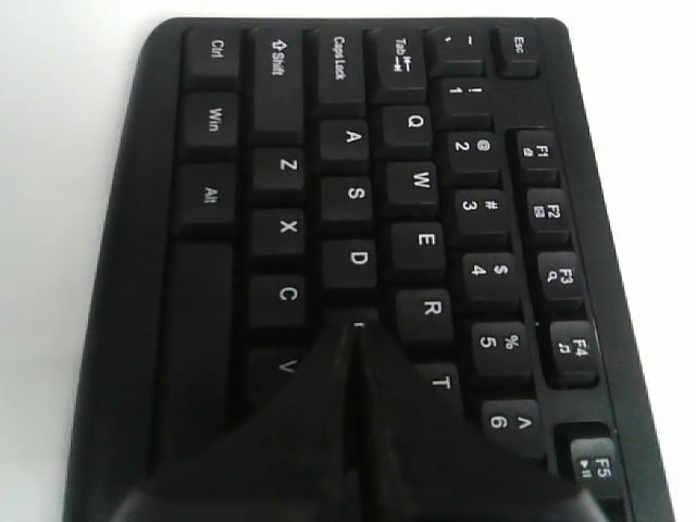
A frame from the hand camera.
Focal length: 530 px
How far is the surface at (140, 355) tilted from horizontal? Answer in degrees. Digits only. 9
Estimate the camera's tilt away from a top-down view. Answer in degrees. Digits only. 17
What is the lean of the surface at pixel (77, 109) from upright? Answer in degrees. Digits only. 90
